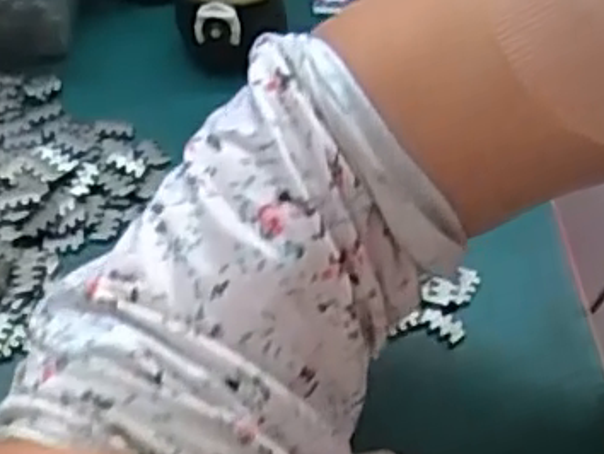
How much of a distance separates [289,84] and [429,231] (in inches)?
2.55

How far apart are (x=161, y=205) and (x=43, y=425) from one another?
0.243 feet

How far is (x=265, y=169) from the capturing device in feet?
0.959

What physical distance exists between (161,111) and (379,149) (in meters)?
0.256

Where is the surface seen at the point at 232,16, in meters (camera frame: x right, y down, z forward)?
(-0.036, -0.110, 0.516)

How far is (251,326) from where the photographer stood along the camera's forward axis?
28.6 cm

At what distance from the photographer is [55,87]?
21.43 inches

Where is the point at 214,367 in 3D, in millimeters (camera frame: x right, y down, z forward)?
(-25, 41, 281)

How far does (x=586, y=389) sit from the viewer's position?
0.414 meters

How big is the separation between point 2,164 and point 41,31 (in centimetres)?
9.5

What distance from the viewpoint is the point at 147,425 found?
272 mm

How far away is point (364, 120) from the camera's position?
0.298m

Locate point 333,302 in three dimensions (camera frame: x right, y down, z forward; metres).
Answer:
(0.010, 0.024, 0.302)

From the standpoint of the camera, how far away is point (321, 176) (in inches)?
11.61

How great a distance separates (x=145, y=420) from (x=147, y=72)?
1.051 ft

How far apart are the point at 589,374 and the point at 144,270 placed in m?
0.218

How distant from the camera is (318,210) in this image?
0.958ft

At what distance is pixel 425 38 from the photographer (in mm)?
288
